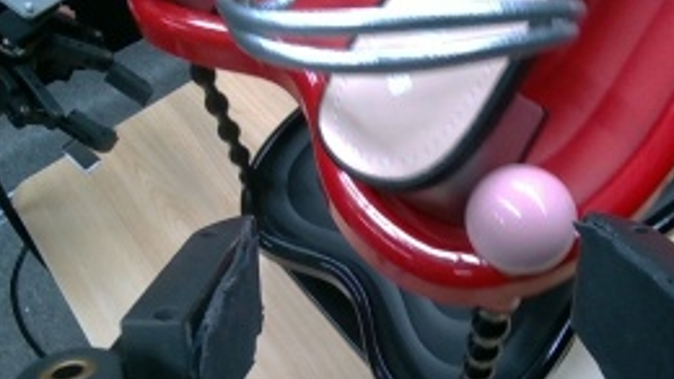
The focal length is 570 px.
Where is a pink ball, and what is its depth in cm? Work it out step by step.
Position in the image: (519, 208)
Opposite edges: (522, 164), (522, 273)
Size in the image = 273 - 164 = 109 px
Real size ≈ 3.0 cm
Distance = focal length × real size / size in the image = 570 × 3.0 / 109 = 15.7 cm
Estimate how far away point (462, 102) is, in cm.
15.4
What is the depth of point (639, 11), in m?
0.18
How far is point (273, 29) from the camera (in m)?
0.13
